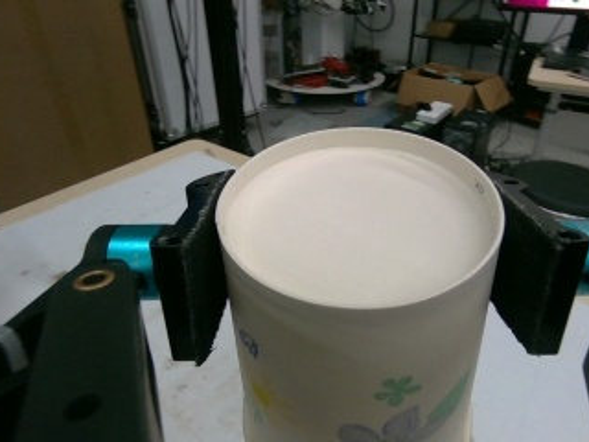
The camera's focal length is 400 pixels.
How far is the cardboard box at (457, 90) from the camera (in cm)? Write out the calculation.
Physical size: about 75.1 cm
Edges: (401, 81), (510, 100)
Size in pixels = sqrt((510 - 401)^2 + (100 - 81)^2) = 111 px
Depth = focal length * physical size / size in pixels = 400 * 75.1 / 111 = 270.6 cm
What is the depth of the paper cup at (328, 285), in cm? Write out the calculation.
Physical size: about 4.9 cm
Edges: (229, 285), (490, 285)
Size in pixels = 490 - 229 = 261 px
Depth = focal length * physical size / size in pixels = 400 * 4.9 / 261 = 7.5 cm
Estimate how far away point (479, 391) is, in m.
0.362
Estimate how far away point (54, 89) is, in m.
1.683
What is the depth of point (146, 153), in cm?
213.4
